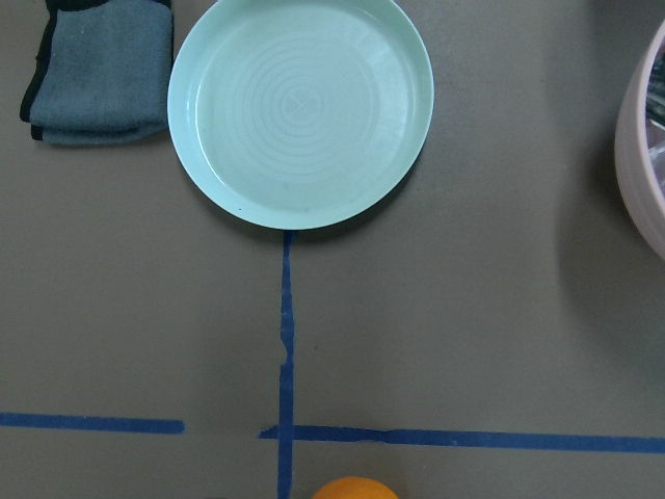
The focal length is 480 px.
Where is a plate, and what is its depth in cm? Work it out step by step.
Pixel: (301, 99)
Edges: (168, 114), (431, 114)
Apparent span = 431 - 168 = 263 px
Physical span: about 18.6 cm
Depth = focal length * physical span / apparent span = 480 * 18.6 / 263 = 33.9 cm
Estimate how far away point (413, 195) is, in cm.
33.8
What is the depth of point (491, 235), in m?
0.330
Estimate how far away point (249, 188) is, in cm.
34.6
